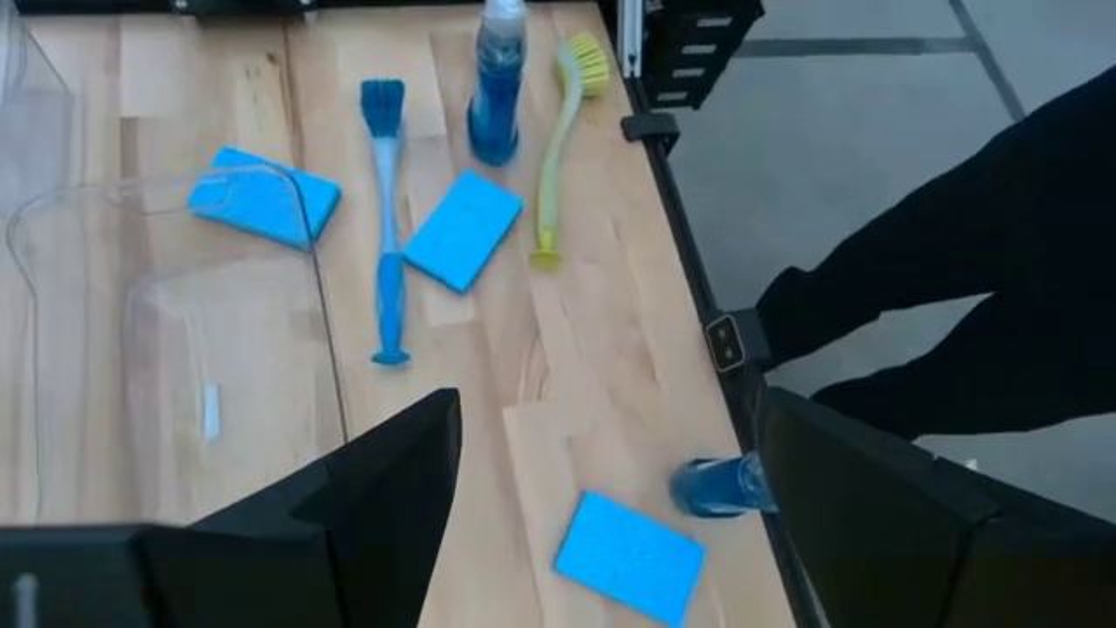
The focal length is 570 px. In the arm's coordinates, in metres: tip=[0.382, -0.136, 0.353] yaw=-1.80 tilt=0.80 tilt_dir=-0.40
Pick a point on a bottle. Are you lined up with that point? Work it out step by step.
Bottle: pixel (501, 35)
Where the gripper would land if lowered vertically: (498, 538)
Error right in the image ≈ -0.026 m
Error up in the image ≈ 0.337 m
Image right, in the arm's axes = (cos(yaw), sin(yaw)) = (cos(-1.80), sin(-1.80)) = (-0.227, -0.974)
Image up, in the arm's axes = (-sin(yaw), cos(yaw)) = (0.974, -0.227)
Move = error right * image right + error up * image up = -0.026 * (-0.227, -0.974) + 0.337 * (0.974, -0.227) = (0.334, -0.051) m
New position = tip + move = (0.382, -0.136) + (0.334, -0.051) = (0.716, -0.187) m
Length of the move = sqrt(0.334^2 + (-0.051)^2) = 0.338 m
Lined up (within 0.02 m)? 0.338 >= 0.02, so no
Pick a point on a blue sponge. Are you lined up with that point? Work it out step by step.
Blue sponge: pixel (625, 555)
Where the gripper would land if lowered vertically: (498, 538)
Error right in the image ≈ 0.096 m
Error up in the image ≈ -0.011 m
Image right, in the arm's axes = (cos(yaw), sin(yaw)) = (cos(-1.80), sin(-1.80)) = (-0.227, -0.974)
Image up, in the arm's axes = (-sin(yaw), cos(yaw)) = (0.974, -0.227)
Move = error right * image right + error up * image up = 0.096 * (-0.227, -0.974) + (-0.011) * (0.974, -0.227) = (-0.033, -0.091) m
New position = tip + move = (0.382, -0.136) + (-0.033, -0.091) = (0.349, -0.227) m
Length of the move = sqrt((-0.033)^2 + (-0.091)^2) = 0.097 m
Lined up (within 0.02 m)? 0.097 >= 0.02, so no
